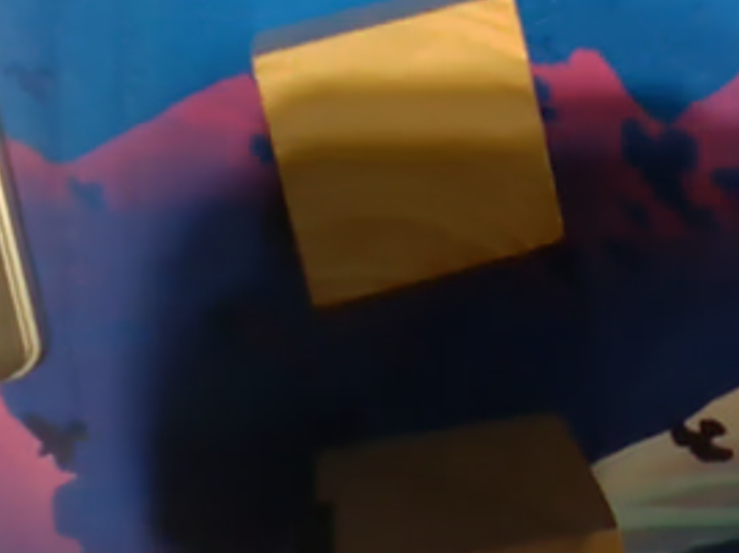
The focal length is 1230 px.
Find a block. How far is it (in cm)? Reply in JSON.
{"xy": [398, 83], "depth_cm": 22.1}
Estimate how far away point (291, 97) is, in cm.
22.1
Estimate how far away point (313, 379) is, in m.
0.288
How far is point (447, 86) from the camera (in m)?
0.221
